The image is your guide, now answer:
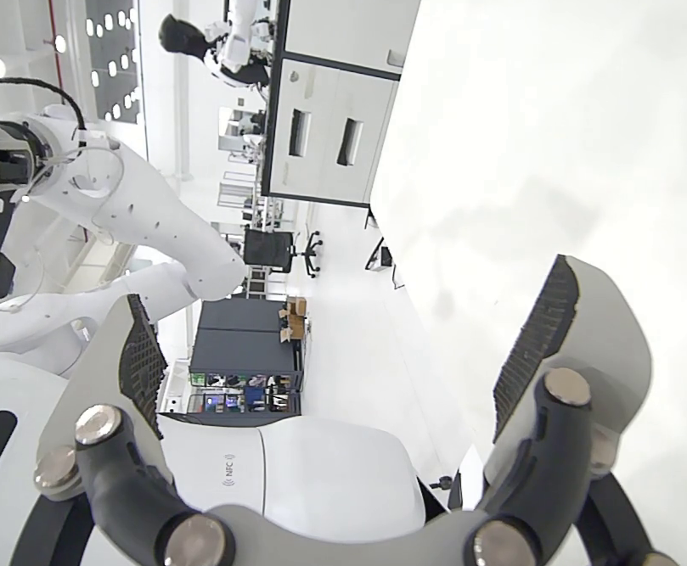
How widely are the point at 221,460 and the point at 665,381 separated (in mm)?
423

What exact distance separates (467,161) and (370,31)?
578 millimetres

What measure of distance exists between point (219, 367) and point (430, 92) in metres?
5.301

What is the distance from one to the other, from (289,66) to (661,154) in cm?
84.8

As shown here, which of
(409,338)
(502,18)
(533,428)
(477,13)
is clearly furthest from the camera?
(409,338)

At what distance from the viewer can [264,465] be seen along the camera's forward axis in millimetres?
462

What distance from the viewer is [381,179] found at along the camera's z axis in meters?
0.771

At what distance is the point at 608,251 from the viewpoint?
0.276m

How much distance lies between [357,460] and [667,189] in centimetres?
41.4

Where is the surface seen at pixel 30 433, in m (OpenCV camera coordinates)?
(-0.315, 0.150, 0.408)

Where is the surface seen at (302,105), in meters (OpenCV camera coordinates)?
(-0.107, -0.425, 0.968)

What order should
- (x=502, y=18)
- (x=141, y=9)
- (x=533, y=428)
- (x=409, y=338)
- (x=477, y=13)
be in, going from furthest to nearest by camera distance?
(x=141, y=9) → (x=409, y=338) → (x=477, y=13) → (x=502, y=18) → (x=533, y=428)

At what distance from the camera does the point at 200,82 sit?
557.3cm

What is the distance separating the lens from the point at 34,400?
0.435 meters

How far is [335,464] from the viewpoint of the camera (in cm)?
47.5

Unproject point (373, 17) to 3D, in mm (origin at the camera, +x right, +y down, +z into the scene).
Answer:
(57, -574, 852)

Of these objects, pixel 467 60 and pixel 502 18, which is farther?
pixel 467 60

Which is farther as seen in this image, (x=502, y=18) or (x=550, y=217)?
(x=502, y=18)

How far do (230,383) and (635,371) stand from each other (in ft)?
18.919

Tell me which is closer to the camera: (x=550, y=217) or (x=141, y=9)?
(x=550, y=217)

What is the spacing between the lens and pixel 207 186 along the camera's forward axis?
21.140 ft

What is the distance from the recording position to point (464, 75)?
1.602 ft

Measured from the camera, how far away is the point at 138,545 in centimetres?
5.9
